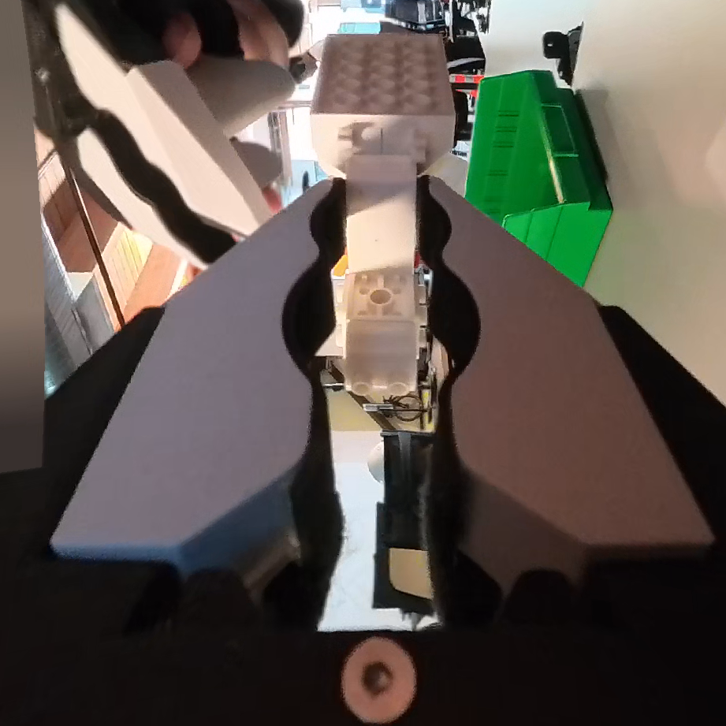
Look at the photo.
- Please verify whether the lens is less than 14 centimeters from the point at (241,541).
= Yes
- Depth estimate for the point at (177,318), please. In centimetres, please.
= 9
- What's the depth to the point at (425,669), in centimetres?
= 6
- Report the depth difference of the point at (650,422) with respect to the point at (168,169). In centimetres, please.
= -10
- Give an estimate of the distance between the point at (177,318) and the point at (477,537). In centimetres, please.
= 5
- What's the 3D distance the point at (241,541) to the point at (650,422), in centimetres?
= 5
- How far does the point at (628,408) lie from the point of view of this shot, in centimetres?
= 8
